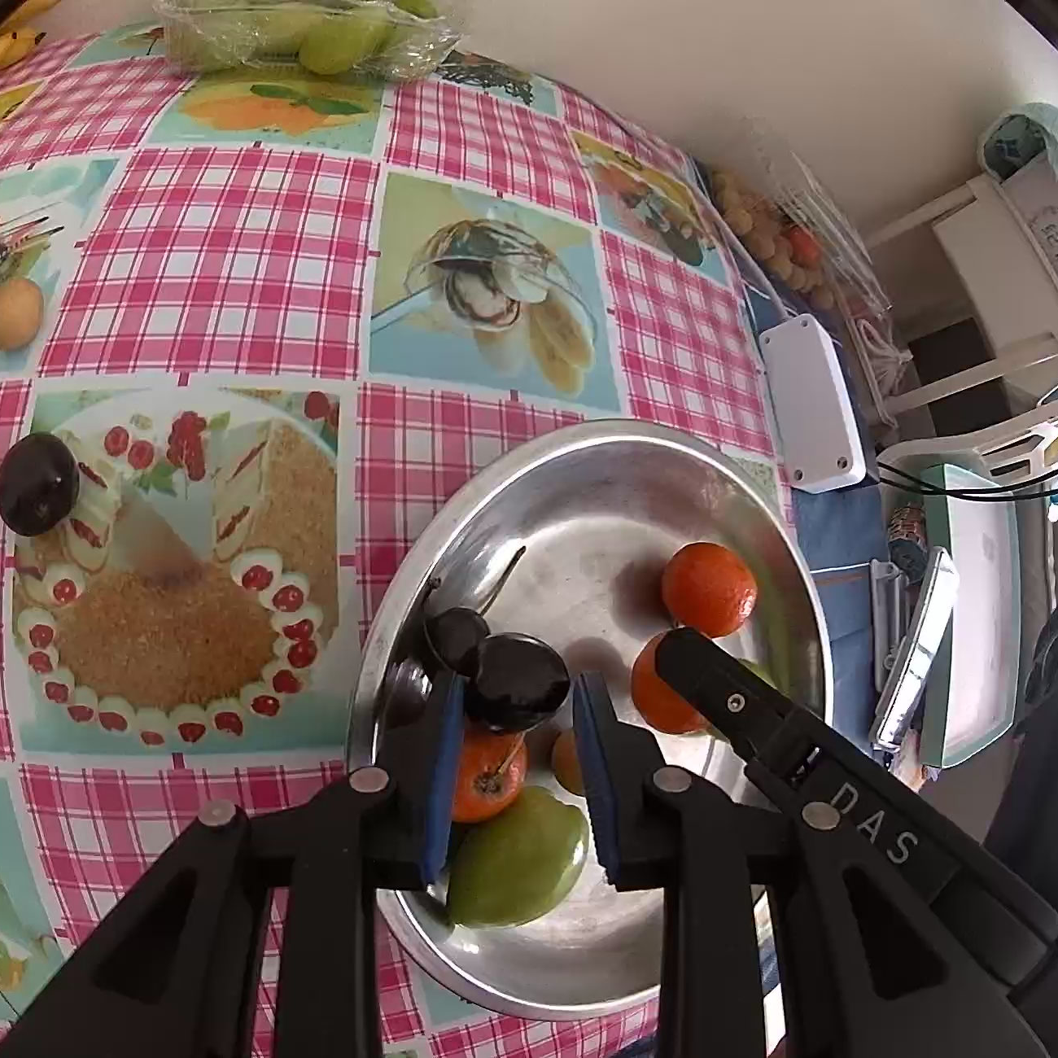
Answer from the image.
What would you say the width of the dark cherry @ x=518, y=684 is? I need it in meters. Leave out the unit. 0.023
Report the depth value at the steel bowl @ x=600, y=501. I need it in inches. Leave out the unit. 7.7
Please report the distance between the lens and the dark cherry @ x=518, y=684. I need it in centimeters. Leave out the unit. 11.7
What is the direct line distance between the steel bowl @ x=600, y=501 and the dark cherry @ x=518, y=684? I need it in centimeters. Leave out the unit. 10.0
